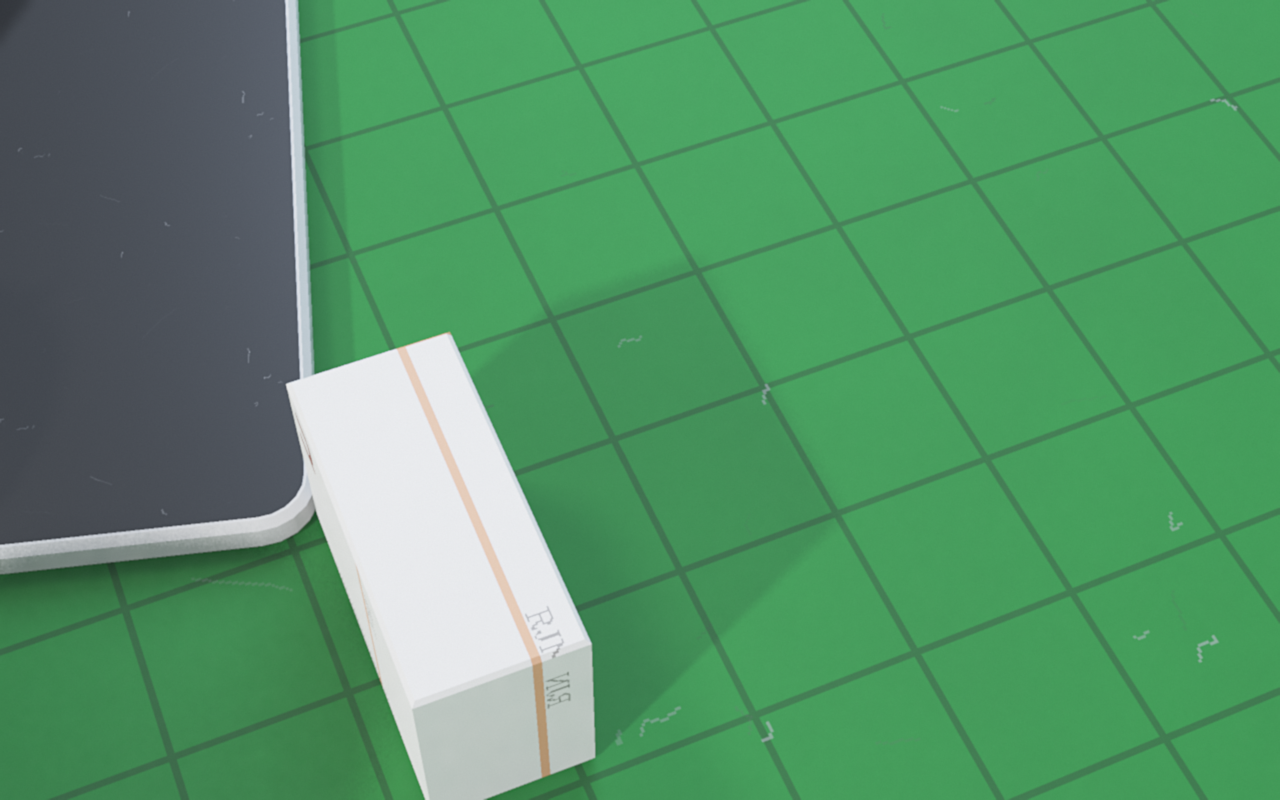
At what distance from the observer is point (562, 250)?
412 millimetres

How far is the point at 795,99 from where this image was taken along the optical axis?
1.434 feet

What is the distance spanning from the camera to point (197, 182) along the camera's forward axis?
41.1cm

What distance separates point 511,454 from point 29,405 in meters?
0.092

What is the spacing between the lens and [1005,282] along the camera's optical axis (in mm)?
407

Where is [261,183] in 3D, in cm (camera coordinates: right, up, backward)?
(-7.8, 4.5, -41.1)

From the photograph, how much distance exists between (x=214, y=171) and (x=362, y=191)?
0.031 m

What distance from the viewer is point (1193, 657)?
356mm

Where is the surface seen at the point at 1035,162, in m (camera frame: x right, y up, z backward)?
(0.085, 0.051, -0.426)

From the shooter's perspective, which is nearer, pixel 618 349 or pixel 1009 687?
pixel 1009 687

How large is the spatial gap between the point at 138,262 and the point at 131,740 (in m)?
0.102

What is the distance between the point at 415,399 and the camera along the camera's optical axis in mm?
338

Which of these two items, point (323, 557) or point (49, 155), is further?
point (49, 155)

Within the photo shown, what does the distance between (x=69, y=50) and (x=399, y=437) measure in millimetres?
155

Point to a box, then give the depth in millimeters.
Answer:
[446, 572], 318 millimeters

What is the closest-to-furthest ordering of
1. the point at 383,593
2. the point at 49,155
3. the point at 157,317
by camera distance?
1. the point at 383,593
2. the point at 157,317
3. the point at 49,155

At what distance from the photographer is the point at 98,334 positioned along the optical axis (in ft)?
1.272

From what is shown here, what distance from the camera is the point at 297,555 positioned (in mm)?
368
